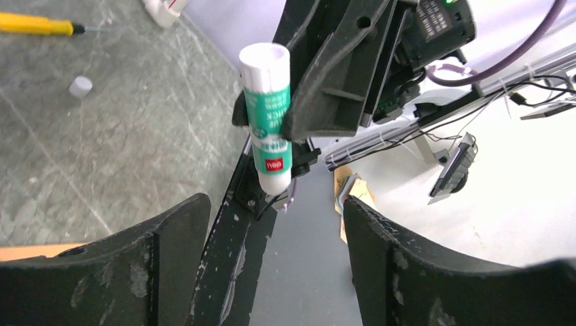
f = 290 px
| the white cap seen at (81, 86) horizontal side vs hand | left |
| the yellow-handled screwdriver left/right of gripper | left |
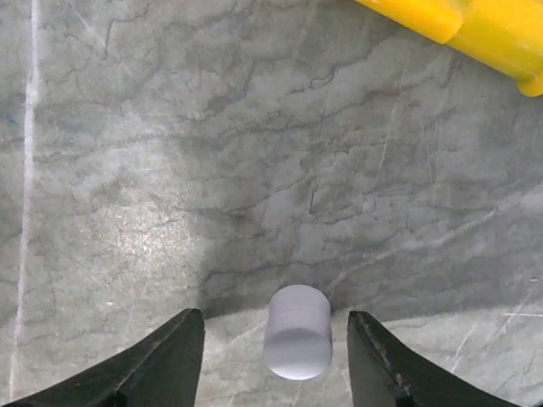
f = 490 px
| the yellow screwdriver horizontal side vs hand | right |
